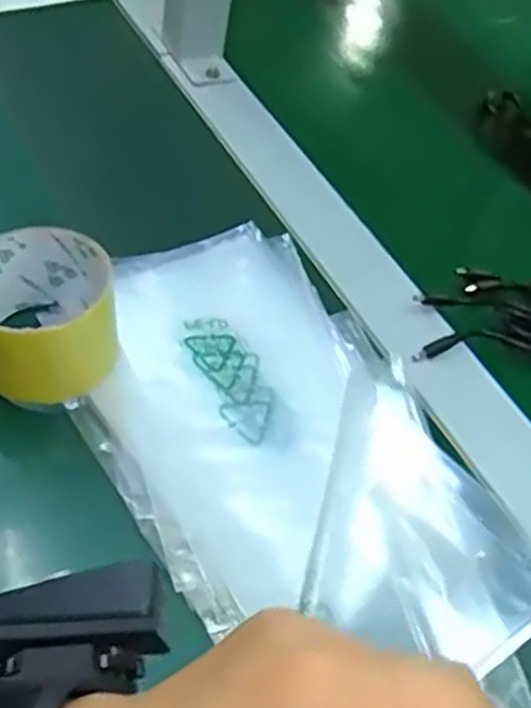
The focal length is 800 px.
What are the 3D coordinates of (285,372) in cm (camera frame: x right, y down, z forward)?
(0.9, 1.3, 46.7)

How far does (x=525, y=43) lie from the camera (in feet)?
2.962

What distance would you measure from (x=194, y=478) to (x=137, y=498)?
32 mm

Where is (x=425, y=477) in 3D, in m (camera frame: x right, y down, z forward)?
(0.055, 0.046, 0.295)

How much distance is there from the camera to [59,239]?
1.447ft

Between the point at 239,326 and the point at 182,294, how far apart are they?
41 millimetres

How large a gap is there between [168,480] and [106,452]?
0.118 feet

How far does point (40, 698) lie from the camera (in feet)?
0.688

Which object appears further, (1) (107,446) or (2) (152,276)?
(2) (152,276)

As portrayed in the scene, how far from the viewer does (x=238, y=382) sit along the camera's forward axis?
45.2 centimetres

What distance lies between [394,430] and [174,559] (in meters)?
0.138

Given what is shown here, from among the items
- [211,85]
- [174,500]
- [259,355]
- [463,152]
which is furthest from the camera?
[463,152]

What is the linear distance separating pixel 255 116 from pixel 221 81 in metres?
0.040

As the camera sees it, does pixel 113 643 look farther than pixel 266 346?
No

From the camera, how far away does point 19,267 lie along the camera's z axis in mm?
449

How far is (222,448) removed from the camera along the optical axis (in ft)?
1.382

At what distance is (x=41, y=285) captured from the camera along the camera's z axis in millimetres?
462

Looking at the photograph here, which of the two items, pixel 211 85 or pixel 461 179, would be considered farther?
pixel 461 179

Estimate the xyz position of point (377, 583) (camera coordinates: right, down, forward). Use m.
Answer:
(0.035, 0.075, 0.262)

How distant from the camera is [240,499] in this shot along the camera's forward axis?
0.404m

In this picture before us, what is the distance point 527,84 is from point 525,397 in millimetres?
499

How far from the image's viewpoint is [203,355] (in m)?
0.460

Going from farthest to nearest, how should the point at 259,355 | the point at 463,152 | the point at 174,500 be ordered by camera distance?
the point at 463,152 → the point at 259,355 → the point at 174,500
